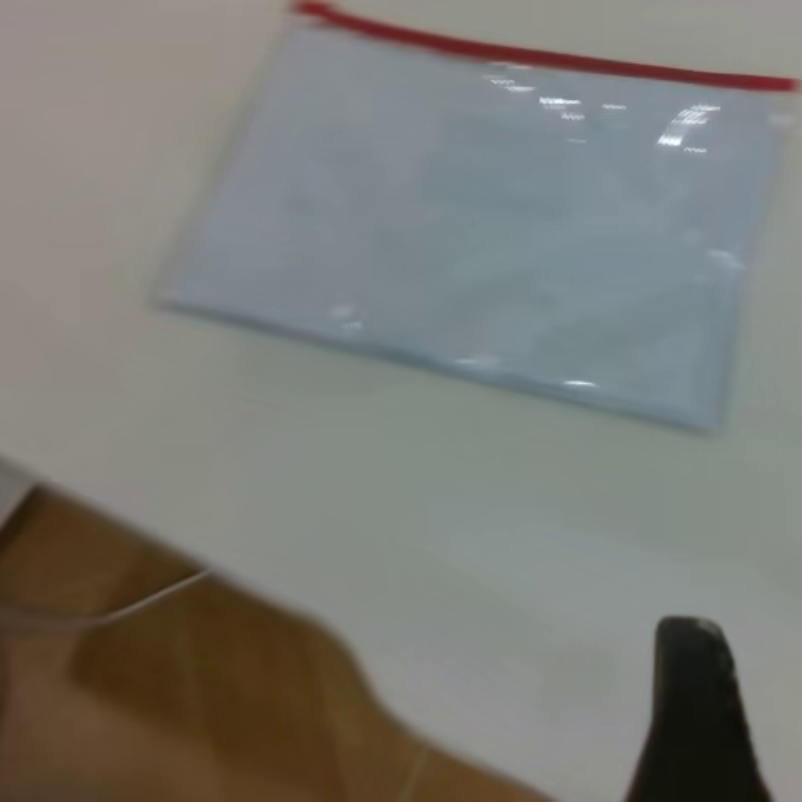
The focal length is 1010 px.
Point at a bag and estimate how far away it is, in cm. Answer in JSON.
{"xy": [483, 234], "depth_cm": 58.7}
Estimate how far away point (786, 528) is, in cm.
51.5
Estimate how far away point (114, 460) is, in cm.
52.1
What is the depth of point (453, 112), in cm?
62.6
